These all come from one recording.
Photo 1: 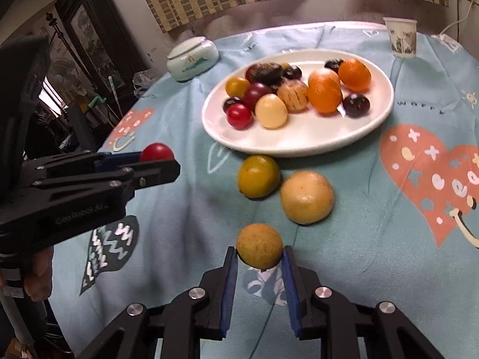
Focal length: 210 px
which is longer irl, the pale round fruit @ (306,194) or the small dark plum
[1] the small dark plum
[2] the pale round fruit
[2]
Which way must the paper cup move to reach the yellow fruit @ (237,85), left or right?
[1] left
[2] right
[1]
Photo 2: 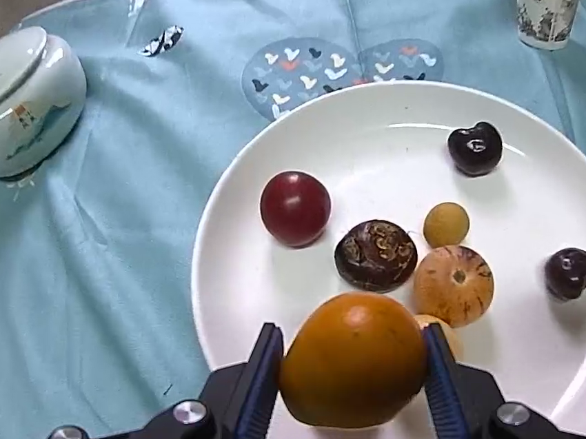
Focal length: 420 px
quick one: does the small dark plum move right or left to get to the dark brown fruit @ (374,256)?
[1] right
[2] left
[2]
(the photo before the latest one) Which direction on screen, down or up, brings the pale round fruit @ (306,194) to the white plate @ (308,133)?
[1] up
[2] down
[1]
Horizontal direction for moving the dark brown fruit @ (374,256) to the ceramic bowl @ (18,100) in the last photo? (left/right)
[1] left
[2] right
[1]
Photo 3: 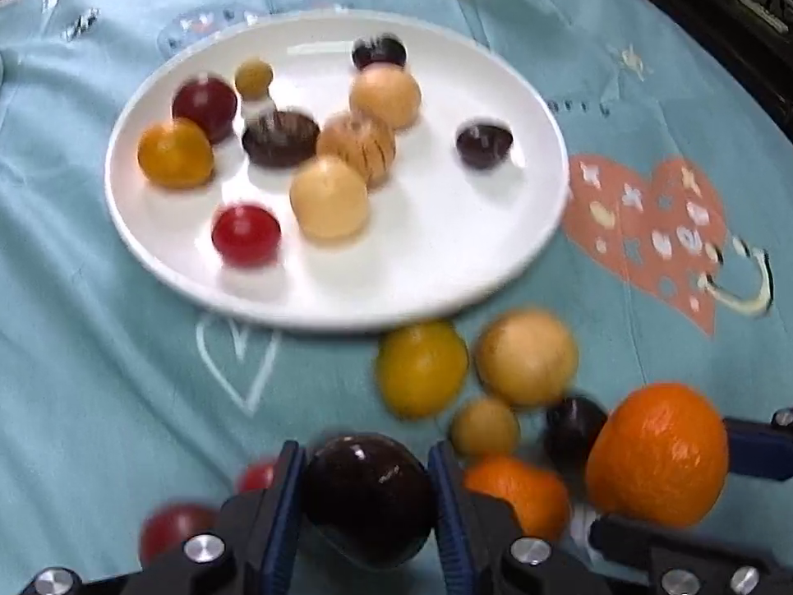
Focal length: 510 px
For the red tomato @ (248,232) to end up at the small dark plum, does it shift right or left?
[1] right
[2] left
[1]
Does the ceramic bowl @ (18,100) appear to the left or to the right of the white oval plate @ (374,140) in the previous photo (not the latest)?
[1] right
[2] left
[2]
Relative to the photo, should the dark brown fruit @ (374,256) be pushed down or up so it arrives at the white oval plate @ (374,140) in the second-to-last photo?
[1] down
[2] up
[2]
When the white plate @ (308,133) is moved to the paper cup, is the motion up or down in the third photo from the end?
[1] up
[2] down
[1]
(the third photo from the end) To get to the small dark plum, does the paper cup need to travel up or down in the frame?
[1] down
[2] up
[1]
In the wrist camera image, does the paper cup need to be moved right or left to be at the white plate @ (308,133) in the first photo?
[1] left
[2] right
[1]
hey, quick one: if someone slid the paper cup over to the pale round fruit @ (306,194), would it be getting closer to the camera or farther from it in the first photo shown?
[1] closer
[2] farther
[1]
